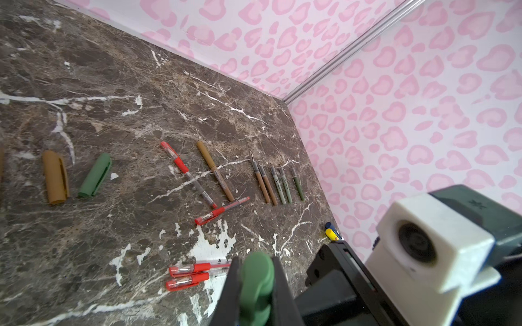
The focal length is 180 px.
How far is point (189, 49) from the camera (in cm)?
49.5
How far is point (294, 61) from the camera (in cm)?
70.8
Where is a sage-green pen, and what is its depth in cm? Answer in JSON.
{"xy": [281, 171], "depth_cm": 59.7}
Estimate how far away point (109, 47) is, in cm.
33.0
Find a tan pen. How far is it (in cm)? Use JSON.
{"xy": [200, 144], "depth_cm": 38.1}
